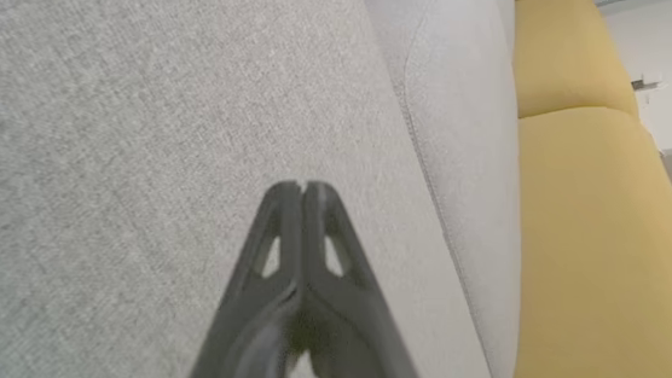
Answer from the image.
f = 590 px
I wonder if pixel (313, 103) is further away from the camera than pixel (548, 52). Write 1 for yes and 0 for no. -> 0
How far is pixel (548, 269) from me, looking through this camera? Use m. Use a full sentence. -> Along the camera's viewing axis, pixel (548, 269) is 1.147m out.
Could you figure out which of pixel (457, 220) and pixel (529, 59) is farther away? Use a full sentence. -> Seen from the camera, of pixel (457, 220) and pixel (529, 59) the further one is pixel (529, 59).
